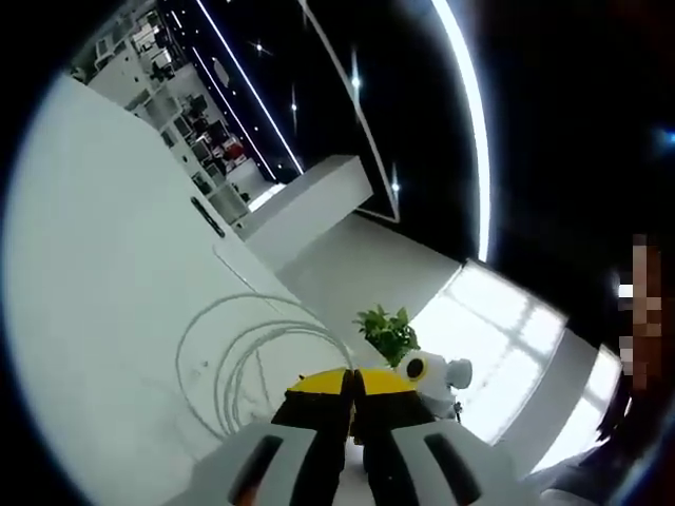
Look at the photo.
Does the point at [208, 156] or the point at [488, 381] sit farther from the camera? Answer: the point at [208, 156]
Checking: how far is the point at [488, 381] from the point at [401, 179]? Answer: roughly 9.0 ft
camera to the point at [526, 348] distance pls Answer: roughly 5.4 ft
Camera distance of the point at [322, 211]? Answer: roughly 9.3 ft
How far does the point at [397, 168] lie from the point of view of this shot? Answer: roughly 9.2 ft
